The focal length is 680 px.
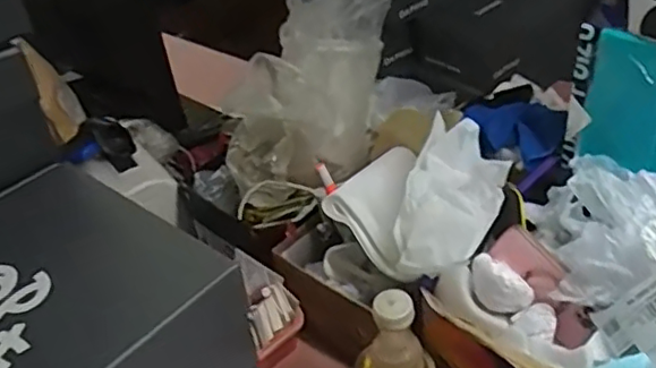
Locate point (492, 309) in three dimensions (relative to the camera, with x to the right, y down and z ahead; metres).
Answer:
(0.180, 0.137, 0.742)

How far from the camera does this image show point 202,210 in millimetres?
979

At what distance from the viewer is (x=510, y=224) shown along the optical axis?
75.6 centimetres

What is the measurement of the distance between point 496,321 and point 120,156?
0.573m

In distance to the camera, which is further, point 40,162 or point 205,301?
point 40,162

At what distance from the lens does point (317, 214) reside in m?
0.890

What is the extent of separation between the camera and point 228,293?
0.517 meters

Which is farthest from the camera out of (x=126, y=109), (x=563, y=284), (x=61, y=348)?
(x=126, y=109)

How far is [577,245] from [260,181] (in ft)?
1.458

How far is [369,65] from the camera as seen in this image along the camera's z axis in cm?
98.6

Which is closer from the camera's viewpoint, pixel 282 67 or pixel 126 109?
pixel 282 67

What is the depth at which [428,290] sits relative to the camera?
0.738 meters

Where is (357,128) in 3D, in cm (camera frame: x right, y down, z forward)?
(4.3, -8.1, 98.1)

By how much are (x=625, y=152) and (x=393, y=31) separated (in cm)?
52.2

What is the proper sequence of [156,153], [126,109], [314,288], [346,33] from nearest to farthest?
[314,288]
[346,33]
[156,153]
[126,109]

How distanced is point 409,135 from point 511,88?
0.178 meters

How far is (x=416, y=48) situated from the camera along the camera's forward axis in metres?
1.235

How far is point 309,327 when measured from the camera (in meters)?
0.858

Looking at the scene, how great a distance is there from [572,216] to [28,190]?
21.52 inches

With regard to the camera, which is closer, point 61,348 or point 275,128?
point 61,348

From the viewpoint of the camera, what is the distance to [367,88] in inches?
38.84

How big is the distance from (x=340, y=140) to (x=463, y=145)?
0.199 m

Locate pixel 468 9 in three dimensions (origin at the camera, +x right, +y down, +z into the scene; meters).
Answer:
(0.261, -0.324, 1.236)
